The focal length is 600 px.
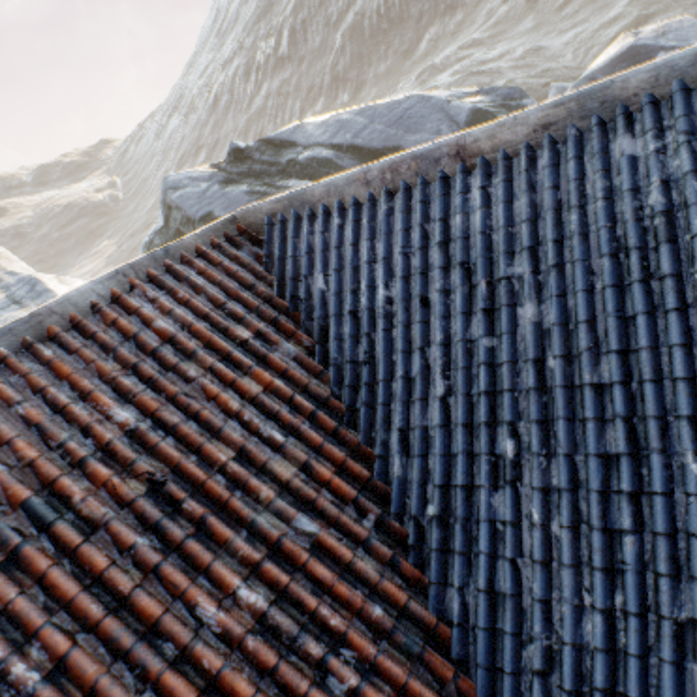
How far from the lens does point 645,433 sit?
3.33m

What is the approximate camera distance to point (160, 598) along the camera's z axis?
3.87 m

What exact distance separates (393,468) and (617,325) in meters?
1.95

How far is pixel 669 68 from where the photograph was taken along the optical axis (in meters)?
3.32

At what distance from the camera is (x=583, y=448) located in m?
3.59

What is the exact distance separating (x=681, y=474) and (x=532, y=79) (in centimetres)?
4138

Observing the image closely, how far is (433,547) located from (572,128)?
117 inches

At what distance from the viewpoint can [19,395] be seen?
4503 mm

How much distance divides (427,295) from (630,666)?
2.59 meters

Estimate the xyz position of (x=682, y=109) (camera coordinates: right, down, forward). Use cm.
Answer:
(204, -145, 328)

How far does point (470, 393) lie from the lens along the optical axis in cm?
419

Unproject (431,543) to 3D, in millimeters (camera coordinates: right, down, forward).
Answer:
(577, 1274, 4202)

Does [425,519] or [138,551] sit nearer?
[138,551]

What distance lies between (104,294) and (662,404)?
432 centimetres

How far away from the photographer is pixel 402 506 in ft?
14.6

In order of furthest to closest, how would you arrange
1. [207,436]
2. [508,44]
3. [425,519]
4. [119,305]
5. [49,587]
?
[508,44] > [119,305] > [207,436] > [425,519] > [49,587]

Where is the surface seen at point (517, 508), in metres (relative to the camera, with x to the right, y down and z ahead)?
(1.07, 0.97, 3.82)

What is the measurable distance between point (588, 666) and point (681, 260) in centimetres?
231

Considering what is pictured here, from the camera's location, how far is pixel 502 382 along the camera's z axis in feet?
13.1

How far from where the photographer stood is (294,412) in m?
4.92

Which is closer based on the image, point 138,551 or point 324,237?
point 138,551

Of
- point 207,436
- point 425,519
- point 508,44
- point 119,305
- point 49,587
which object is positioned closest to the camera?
point 49,587
